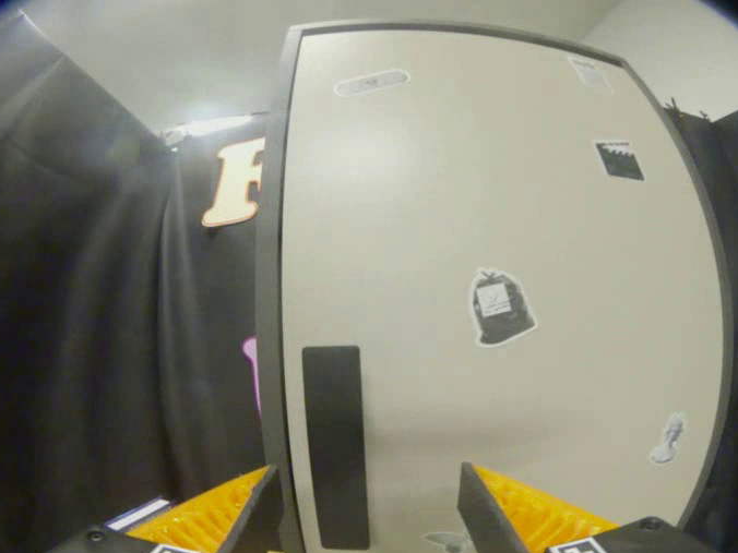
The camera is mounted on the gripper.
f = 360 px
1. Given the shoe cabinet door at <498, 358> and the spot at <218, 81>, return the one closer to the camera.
shoe cabinet door at <498, 358>
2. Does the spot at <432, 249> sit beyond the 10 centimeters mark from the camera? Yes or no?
Yes.
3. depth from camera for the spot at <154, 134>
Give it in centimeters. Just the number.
82.8
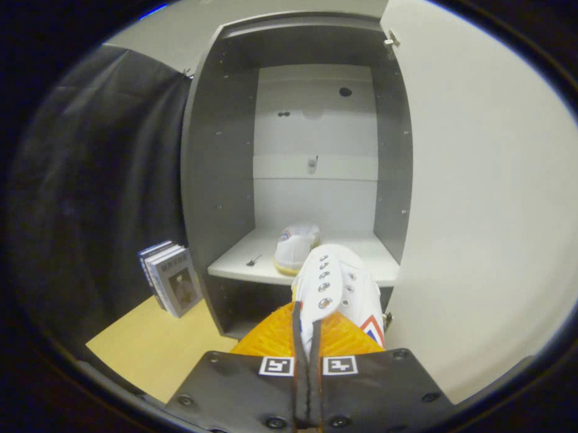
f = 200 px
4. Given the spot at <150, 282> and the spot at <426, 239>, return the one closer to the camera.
spot at <426, 239>
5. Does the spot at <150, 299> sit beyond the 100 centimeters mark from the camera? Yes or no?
No.
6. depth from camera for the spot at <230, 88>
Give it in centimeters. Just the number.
35.4
